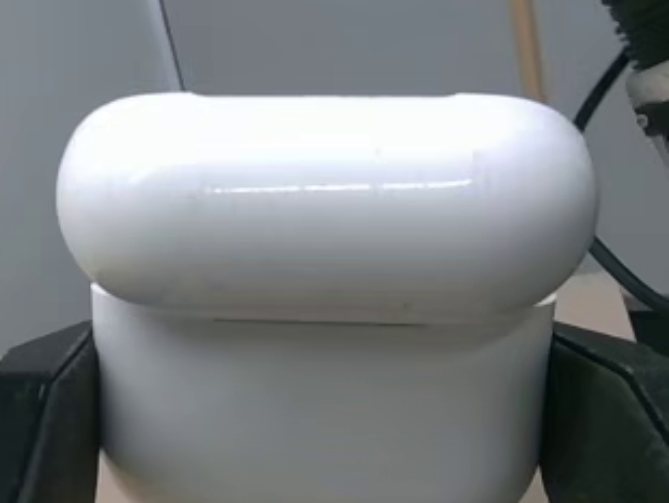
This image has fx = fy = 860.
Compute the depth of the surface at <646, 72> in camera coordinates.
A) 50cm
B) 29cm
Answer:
B
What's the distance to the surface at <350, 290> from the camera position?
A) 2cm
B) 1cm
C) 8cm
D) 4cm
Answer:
C
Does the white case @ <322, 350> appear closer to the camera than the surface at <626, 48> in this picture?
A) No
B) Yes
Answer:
B
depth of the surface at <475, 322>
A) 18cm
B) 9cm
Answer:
B
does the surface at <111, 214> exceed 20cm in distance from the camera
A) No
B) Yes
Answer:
A
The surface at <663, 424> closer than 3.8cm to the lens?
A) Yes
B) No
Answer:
B
